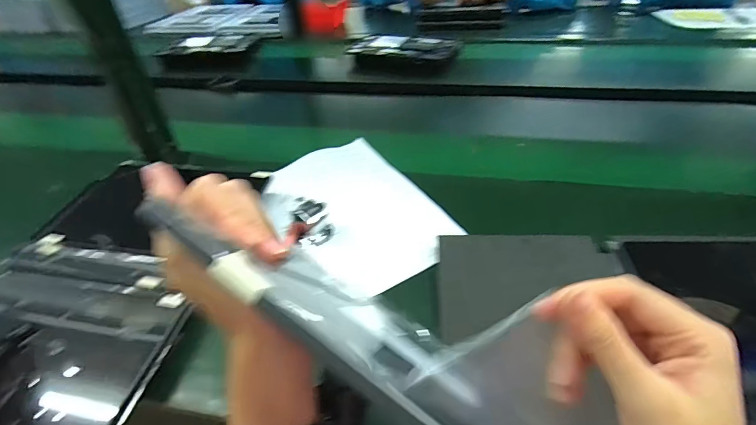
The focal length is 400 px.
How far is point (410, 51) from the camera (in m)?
1.054
